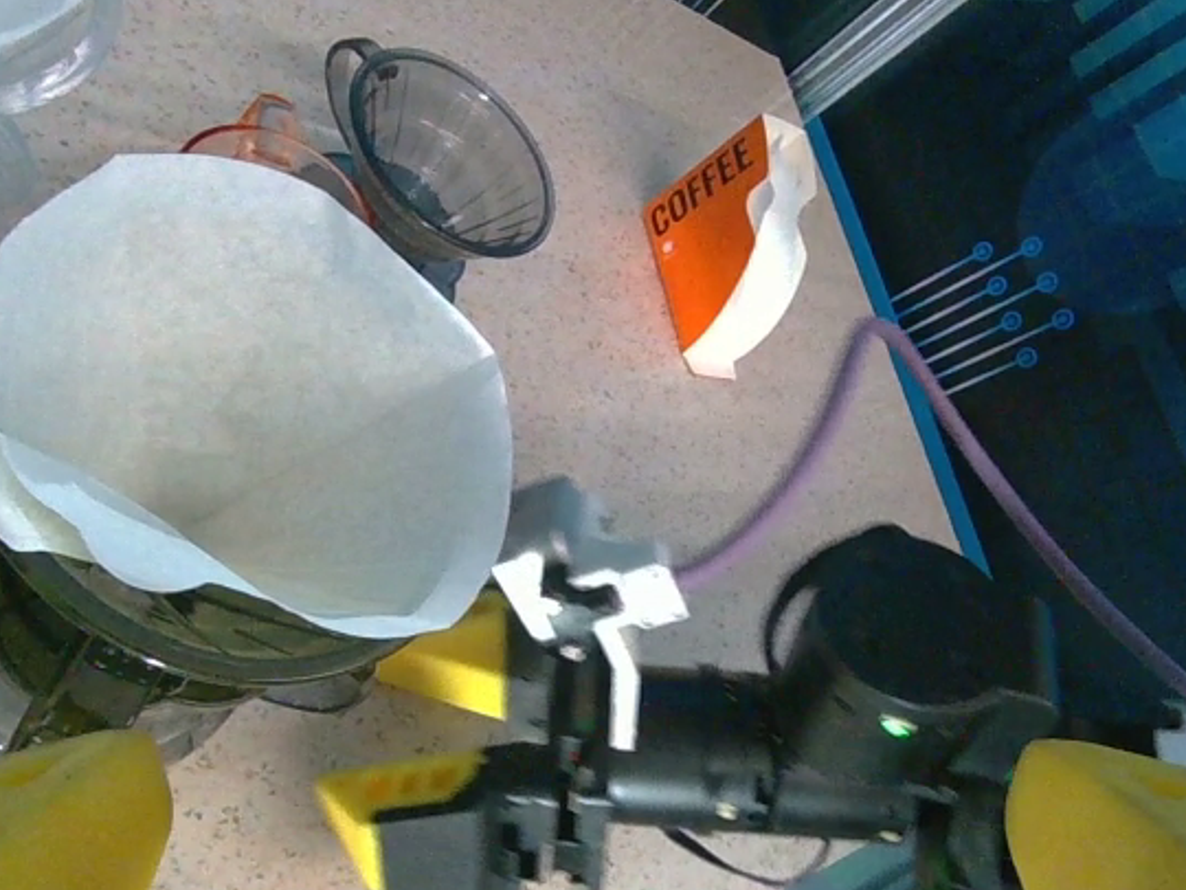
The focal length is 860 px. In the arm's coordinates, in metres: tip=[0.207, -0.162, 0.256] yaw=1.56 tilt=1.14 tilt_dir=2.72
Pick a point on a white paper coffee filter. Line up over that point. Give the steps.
White paper coffee filter: at (225, 394)
Spot straight below the gripper: (57, 879)
Error right in the image: about -0.020 m (measured parallel to the ground, though from here the point appears right of the landing spot)
Error up in the image: about 0.099 m
Image right, in the arm's axes = (cos(yaw), sin(yaw)) = (cos(1.56), sin(1.56)) = (0.011, 1.000)
Image up, in the arm's axes = (-sin(yaw), cos(yaw)) = (-1.000, 0.011)
Move = error right * image right + error up * image up = -0.020 * (0.011, 1.000) + 0.099 * (-1.000, 0.011) = (-0.099, -0.019) m
Target = tip + move = (0.207, -0.162) + (-0.099, -0.019) = (0.108, -0.181) m
Length of the move = sqrt((-0.099)^2 + (-0.019)^2) = 0.101 m
Lined up to begin with (within 0.02 m)? 0.101 >= 0.02, so no
